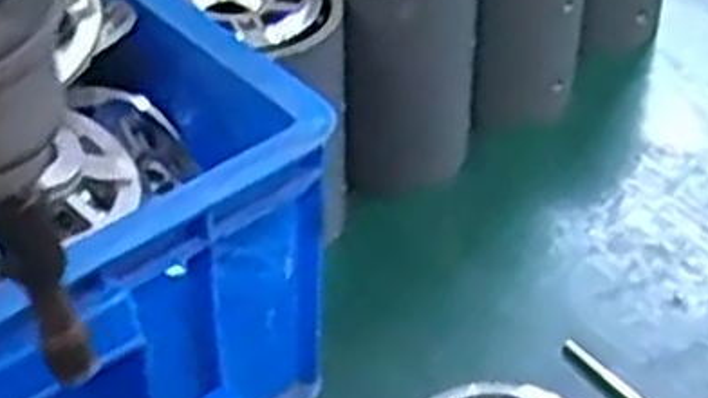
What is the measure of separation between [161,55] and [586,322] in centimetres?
22.5

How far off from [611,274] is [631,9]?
0.583 ft

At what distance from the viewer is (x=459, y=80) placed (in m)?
0.62

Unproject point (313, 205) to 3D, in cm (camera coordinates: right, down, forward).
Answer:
(-1.5, 0.2, 46.9)

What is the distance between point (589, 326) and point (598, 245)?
0.06 metres

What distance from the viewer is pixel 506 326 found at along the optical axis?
57.1cm

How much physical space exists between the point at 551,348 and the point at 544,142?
0.468 feet

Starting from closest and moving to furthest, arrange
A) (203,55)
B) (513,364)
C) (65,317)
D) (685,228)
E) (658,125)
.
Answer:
(65,317) → (203,55) → (513,364) → (685,228) → (658,125)

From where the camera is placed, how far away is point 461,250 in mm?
605

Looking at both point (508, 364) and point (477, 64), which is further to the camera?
point (477, 64)

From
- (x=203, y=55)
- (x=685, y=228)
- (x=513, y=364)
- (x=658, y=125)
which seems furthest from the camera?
(x=658, y=125)

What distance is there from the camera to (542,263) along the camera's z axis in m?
0.60

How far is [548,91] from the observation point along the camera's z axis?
0.67 metres

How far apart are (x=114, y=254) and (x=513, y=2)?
28.9cm

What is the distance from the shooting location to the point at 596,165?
660 millimetres

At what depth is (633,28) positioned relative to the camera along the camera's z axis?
707mm

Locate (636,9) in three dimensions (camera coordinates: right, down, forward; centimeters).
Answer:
(15.7, -10.5, 70.2)

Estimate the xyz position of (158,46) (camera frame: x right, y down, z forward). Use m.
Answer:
(-0.077, -0.060, 0.496)

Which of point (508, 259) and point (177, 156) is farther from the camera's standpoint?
point (508, 259)

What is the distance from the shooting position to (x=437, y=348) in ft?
1.86

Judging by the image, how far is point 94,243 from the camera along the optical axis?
40.8 centimetres

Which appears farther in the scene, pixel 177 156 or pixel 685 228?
pixel 685 228

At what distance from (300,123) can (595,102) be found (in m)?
0.29
